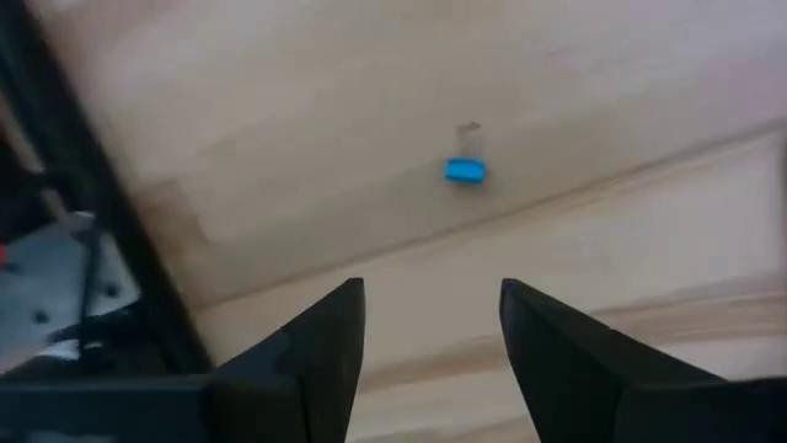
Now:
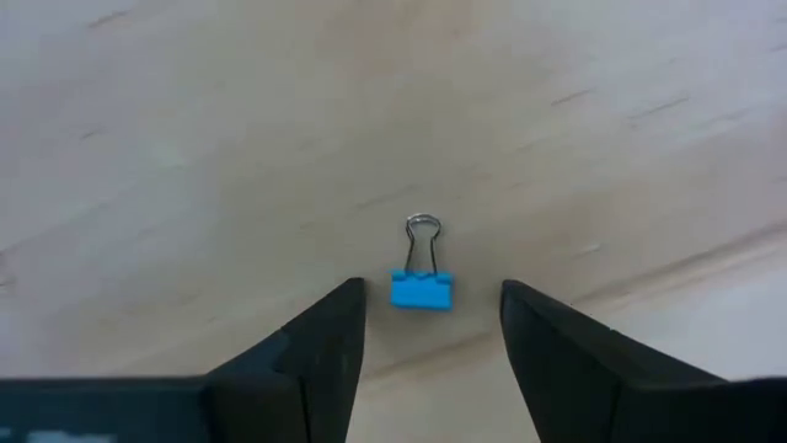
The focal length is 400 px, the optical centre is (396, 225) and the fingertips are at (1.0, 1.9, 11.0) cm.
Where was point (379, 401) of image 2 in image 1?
[431, 261]
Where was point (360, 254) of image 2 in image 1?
[426, 146]
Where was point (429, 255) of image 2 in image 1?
[476, 147]
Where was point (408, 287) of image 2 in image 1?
[457, 168]
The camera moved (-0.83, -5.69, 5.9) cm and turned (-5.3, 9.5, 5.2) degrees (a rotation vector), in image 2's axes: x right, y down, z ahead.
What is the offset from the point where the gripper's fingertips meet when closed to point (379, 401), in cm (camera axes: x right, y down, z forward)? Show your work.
In image 1: (431, 261)
Lens distortion: small
Corrected for the turn = (431, 261) rotated by (5.3, -9.5, -5.2) degrees = (366, 224)
Shift in y = 224 − 401 = -177 px
Pixels from centre = 224 − 225 = -1 px
Depth = (focal length × move down − pixels from centre × move ahead) ÷ shift = (400 × (-5.69) − (-1) × 5.9) ÷ (-177) = (-2276 − (-5.9)) ÷ (-177) = -2270.1 ÷ (-177) = 12.8 cm
Right of the camera = (x − centre x) × depth ÷ focal length = (379 − 396) × 12.8 ÷ 400 = -0.5 cm
Down from the camera = (y − centre y) × depth ÷ focal length = (401 − 225) × 12.8 ÷ 400 = 5.6 cm
Offset = (right, down, depth) − fingertips = (-0.5, 5.6, 12.8) − (1.0, 1.9, 11.0) = (-1.5, 3.7, 1.8) cm
Is that point where the fingertips would close? no
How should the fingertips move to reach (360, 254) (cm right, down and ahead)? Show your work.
In image 1: (426, 146)
Lens distortion: small
Corrected for the turn = (426, 146) rotated by (5.3, -9.5, -5.2) degrees = (350, 107)
Shift in y = 107 − 254 = -147 px
Pixels from centre = 107 − 225 = -118 px
Depth = (focal length × move down − pixels from centre × move ahead) ÷ shift = (400 × (-5.69) − (-118) × 5.9) ÷ (-147) = (-2276 − (-696.2)) ÷ (-147) = -1579.8 ÷ (-147) = 10.7 cm
Right of the camera = (x − centre x) × depth ÷ focal length = (360 − 396) × 10.7 ÷ 400 = -1.0 cm
Down from the camera = (y − centre y) × depth ÷ focal length = (254 − 225) × 10.7 ÷ 400 = 0.8 cm
Offset = (right, down, depth) − fingertips = (-1.0, 0.8, 10.7) − (1.0, 1.9, 11.0) = (-2.0, -1.1, -0.3) cm
Is that point where the fingertips would close? maybe
